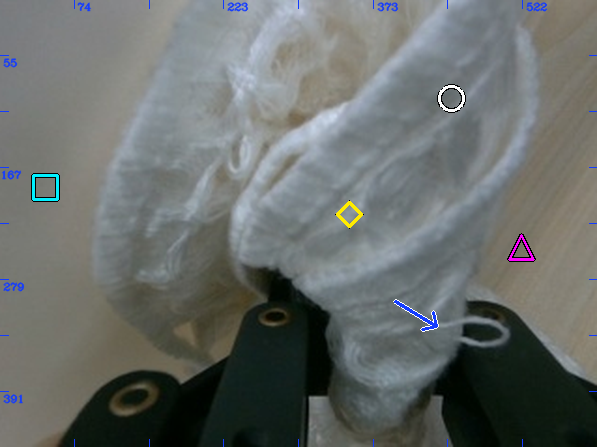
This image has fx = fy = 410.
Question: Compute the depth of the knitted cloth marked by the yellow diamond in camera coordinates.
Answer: 6.2 cm

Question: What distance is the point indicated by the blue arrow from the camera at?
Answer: 6.6 cm

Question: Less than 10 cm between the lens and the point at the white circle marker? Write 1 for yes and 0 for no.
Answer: 1

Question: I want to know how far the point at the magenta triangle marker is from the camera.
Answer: 14.7 cm

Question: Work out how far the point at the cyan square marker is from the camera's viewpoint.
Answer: 23.7 cm

